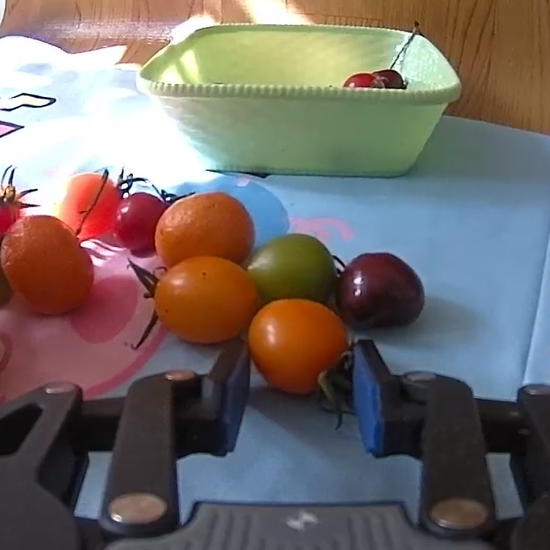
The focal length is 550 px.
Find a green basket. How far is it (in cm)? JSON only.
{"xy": [304, 136], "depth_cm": 27.2}
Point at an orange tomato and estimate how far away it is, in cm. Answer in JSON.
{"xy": [298, 345], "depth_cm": 14.1}
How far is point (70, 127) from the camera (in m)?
0.35
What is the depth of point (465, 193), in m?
0.28
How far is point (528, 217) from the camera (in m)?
0.26
